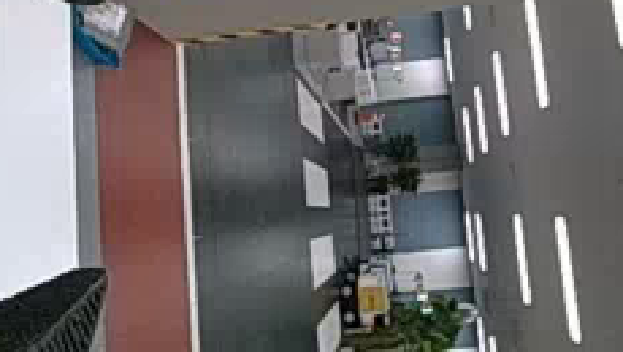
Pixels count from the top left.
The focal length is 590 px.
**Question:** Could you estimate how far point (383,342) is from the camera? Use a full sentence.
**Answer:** Point (383,342) lies at roughly 8.36 meters from the camera.

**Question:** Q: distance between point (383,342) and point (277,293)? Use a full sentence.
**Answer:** Taking depth into account, point (383,342) and point (277,293) are 3.90 meters apart.

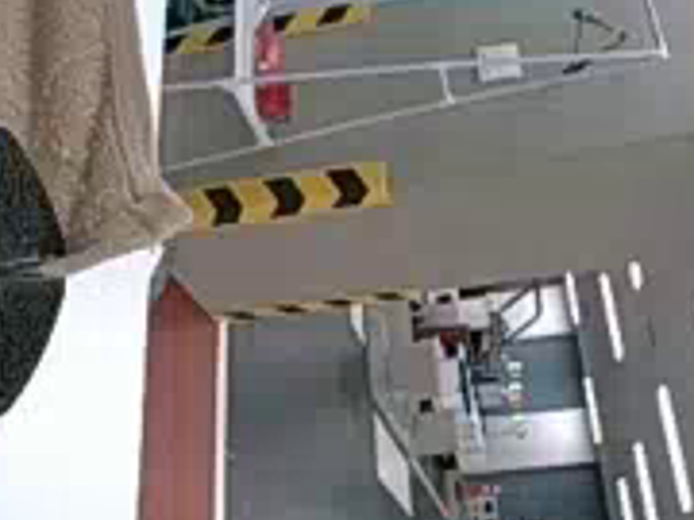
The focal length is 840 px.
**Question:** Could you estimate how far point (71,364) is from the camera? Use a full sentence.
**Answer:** Point (71,364) lies at roughly 0.49 meters from the camera.

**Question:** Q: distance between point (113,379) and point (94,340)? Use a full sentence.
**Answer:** Taking depth into account, point (113,379) and point (94,340) are 0.03 meters apart.

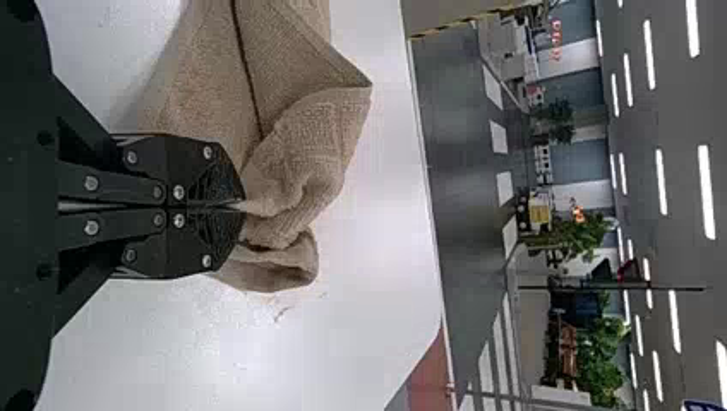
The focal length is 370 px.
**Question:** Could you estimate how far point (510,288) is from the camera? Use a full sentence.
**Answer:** Point (510,288) lies at roughly 6.13 meters from the camera.

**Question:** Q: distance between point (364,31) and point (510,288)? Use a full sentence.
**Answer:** Taking depth into account, point (364,31) and point (510,288) are 6.37 meters apart.

